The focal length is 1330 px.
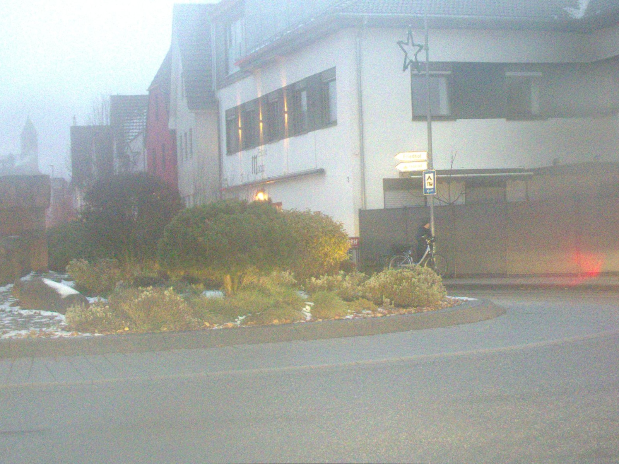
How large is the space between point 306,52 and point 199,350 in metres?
30.1

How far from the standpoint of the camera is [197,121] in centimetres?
6072

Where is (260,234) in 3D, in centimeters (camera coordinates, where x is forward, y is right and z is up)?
(1521, -56, -3)

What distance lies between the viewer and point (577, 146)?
40395 mm

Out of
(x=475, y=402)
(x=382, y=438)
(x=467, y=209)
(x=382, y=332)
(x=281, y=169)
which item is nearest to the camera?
(x=382, y=438)

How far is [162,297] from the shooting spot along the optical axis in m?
14.1

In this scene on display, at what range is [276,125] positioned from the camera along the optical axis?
46.3 meters

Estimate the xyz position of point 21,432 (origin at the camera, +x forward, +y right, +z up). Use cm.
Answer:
(908, -197, -136)

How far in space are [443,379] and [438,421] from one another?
223 cm

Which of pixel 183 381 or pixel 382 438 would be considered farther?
pixel 183 381

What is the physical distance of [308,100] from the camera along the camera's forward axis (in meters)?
43.0

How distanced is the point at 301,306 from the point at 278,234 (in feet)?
2.94

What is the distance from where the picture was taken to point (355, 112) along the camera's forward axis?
126 feet

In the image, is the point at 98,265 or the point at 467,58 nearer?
the point at 98,265

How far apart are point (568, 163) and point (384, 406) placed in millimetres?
31247

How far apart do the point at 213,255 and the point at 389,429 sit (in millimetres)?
7131

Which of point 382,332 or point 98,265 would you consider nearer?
point 382,332

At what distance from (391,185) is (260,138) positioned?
11431 millimetres

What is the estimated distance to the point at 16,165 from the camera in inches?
756

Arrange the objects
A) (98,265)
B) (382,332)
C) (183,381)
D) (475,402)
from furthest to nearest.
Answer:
(98,265), (382,332), (183,381), (475,402)

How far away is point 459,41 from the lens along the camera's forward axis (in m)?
39.2

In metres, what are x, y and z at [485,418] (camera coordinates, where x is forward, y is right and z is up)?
(9.39, 1.25, -1.31)

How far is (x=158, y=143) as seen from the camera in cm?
7922
